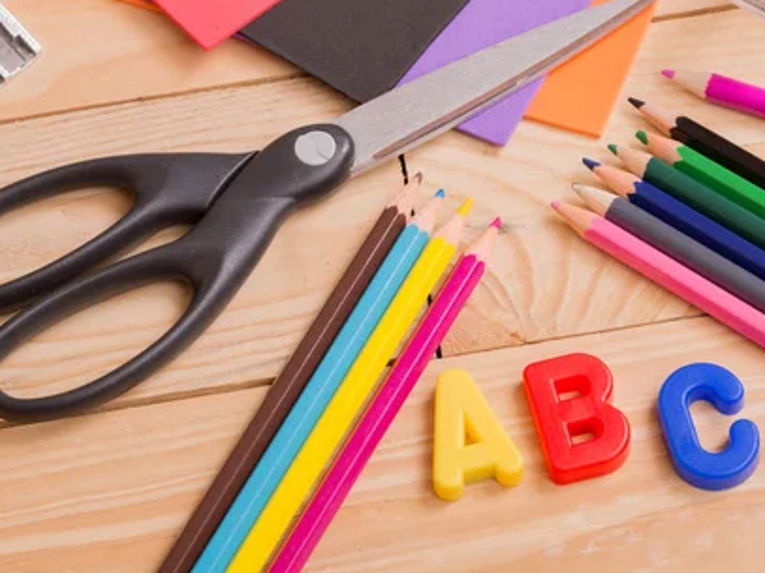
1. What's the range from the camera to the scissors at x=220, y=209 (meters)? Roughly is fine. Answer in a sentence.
The scissors at x=220, y=209 lies at roughly 0.51 meters from the camera.
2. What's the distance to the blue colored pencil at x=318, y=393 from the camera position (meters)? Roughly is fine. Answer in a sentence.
In this image, the depth of the blue colored pencil at x=318, y=393 is roughly 0.49 meters.
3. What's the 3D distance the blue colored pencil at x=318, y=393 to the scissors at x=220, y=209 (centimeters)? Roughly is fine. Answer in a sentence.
In the real scene, the blue colored pencil at x=318, y=393 and the scissors at x=220, y=209 are separated by 5 centimeters, point to point.
